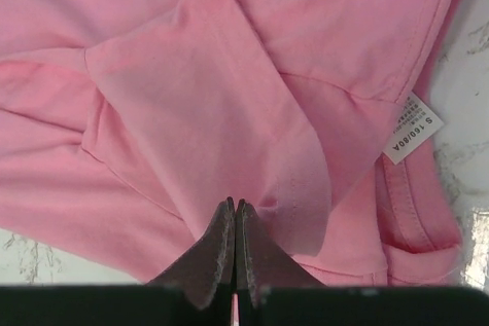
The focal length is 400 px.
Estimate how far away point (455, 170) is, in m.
0.196
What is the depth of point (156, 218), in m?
0.268
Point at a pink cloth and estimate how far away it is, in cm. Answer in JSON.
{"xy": [107, 93], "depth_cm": 26.7}
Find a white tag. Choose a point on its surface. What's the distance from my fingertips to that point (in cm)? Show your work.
Where the fingertips would meet: at (236, 212), depth ≈ 14.9 cm
White tag: at (419, 123), depth ≈ 20.0 cm
Forward = object depth - fingertip depth = 20.0 - 14.9 = 5.1 cm
Right of the fingertips ≈ 9.1 cm
Down from the fingertips ≈ -3.7 cm
Straight-line distance = sqrt(forward^2 + right^2 + down^2) = sqrt(5.1^2 + 9.1^2 + (-3.7)^2) = 11.1 cm
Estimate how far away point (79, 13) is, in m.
0.304
